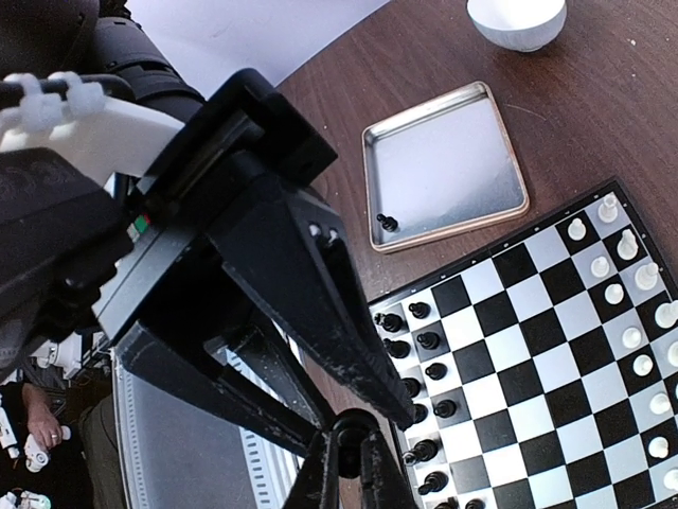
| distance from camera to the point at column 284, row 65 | 634 millimeters. |
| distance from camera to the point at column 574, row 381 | 229 millimeters. |
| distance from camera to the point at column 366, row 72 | 496 millimeters. |
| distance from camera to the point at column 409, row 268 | 363 millimeters. |
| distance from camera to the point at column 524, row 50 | 330 millimeters. |
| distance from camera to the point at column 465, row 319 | 298 millimeters. |
